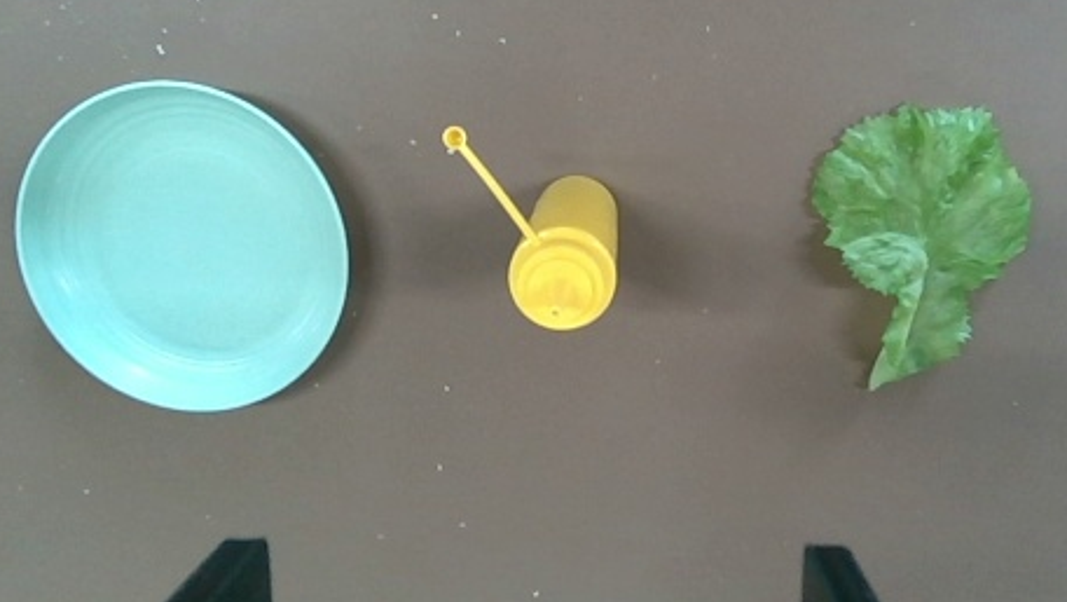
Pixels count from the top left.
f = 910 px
Tell me the distance from the viewpoint to the yellow squeeze bottle.
[A] 27.4 centimetres
[B] 19.3 centimetres
[C] 38.9 centimetres
[D] 13.6 centimetres
C
More than 10 centimetres wide: is that true of the mint-green plate?
[A] Yes
[B] No
A
In this picture, how far from the camera is the mint-green plate?
[A] 17.1 centimetres
[B] 9.6 centimetres
[C] 30.5 centimetres
[D] 54.2 centimetres
D
